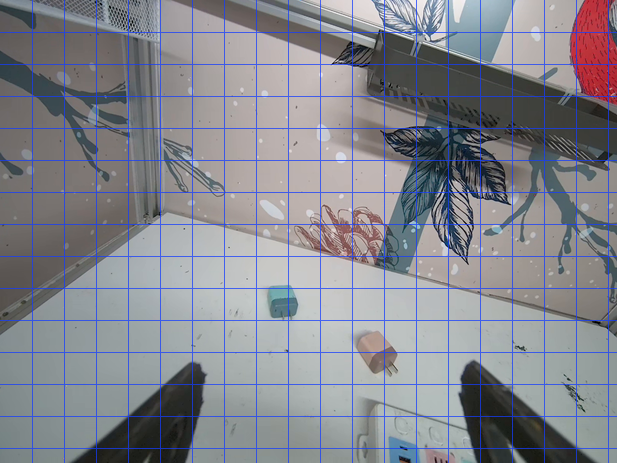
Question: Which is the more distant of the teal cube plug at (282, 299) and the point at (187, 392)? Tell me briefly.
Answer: That would be the teal cube plug at (282, 299).

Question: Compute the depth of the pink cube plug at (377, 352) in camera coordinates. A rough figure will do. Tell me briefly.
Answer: The camera is 38 centimetres from the pink cube plug at (377, 352).

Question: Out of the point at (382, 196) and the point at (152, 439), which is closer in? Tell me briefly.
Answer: The nearer one is the point at (152, 439).

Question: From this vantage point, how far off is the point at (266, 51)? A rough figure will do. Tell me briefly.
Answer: Estimated at 49 centimetres.

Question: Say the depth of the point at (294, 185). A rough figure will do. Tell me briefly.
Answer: Around 60 centimetres.

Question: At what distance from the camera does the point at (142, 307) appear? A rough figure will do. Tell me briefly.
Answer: Roughly 40 centimetres.

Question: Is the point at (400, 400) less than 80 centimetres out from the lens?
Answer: yes

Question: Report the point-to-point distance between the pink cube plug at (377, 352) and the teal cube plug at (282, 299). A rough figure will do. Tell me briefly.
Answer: The distance is about 16 centimetres.

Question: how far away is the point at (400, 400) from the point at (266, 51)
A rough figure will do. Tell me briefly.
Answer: Straight line: 59 centimetres.

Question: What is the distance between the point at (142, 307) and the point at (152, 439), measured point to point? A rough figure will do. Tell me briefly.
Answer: I get 38 centimetres.

